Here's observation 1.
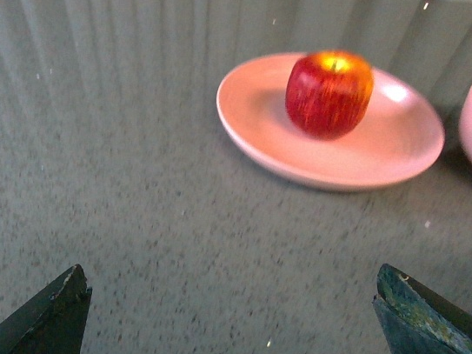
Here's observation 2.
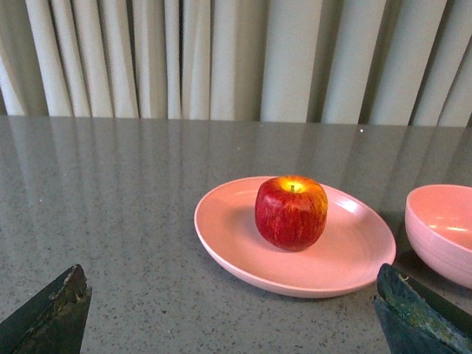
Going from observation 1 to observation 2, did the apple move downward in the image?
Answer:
yes
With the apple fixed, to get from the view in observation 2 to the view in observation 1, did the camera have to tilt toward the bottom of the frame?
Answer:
yes
